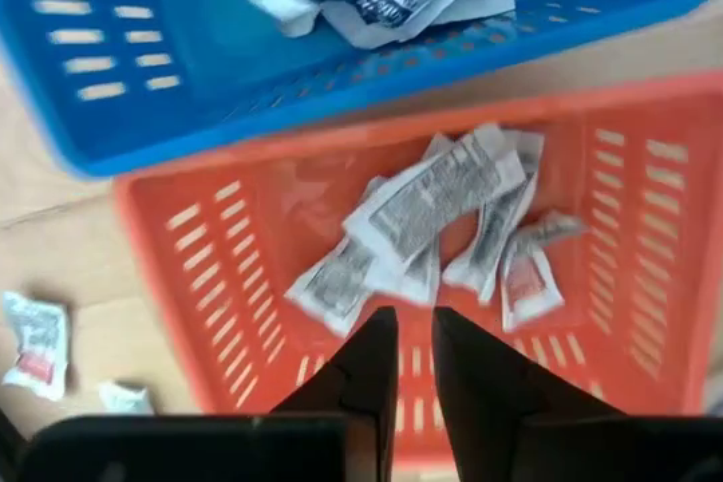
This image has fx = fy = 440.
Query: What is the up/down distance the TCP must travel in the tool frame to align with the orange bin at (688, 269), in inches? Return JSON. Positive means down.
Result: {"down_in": -0.4}
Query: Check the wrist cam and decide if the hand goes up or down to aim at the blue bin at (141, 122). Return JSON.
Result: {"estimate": "up"}
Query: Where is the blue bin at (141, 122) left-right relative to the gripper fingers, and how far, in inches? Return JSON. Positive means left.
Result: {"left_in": 3.0}
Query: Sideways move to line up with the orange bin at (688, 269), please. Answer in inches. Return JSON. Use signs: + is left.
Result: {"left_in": -2.9}
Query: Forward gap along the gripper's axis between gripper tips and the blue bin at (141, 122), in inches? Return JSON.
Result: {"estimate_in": 1.2}
